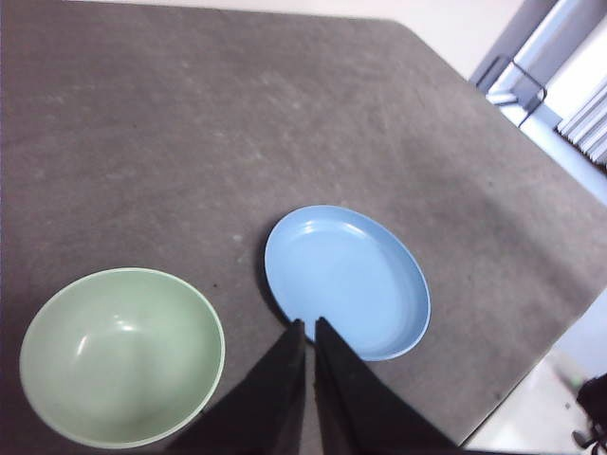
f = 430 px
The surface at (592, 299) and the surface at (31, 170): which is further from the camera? The surface at (592, 299)
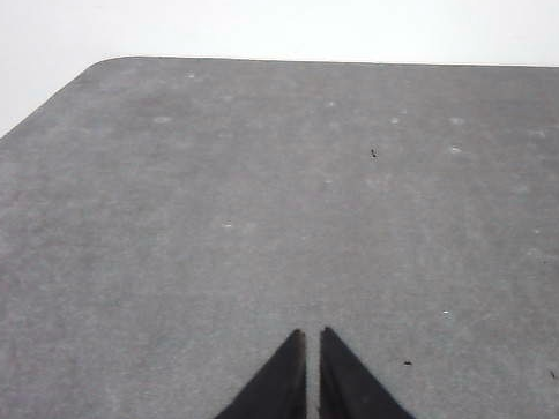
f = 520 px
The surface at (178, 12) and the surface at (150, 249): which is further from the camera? The surface at (178, 12)
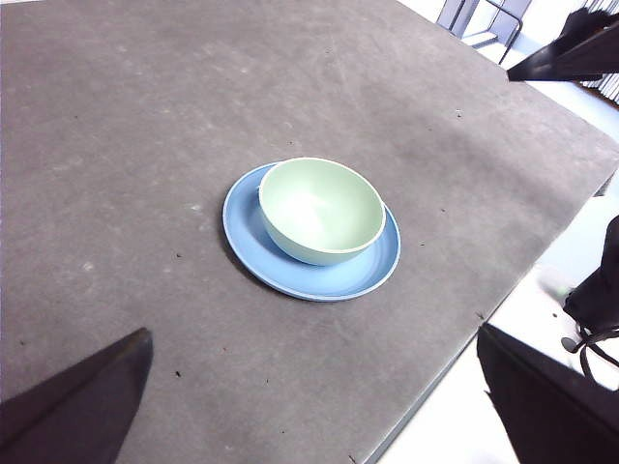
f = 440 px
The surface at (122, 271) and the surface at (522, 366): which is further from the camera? The surface at (122, 271)
